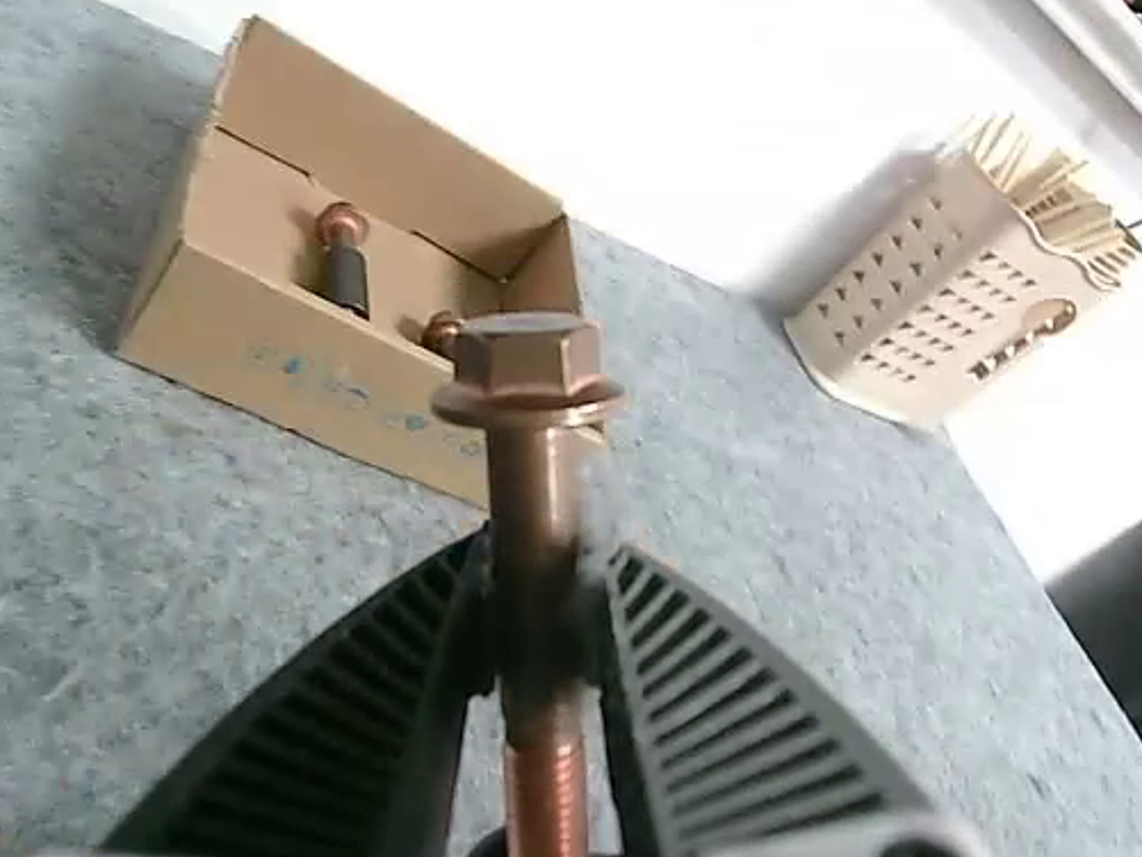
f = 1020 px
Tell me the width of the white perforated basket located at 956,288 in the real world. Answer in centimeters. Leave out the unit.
13.4
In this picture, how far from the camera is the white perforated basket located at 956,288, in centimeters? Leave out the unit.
60.8
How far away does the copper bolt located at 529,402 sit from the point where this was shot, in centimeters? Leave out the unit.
10.2
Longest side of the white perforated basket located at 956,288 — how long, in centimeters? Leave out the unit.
19.7
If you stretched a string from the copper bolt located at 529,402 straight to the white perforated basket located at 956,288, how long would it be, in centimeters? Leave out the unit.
56.2
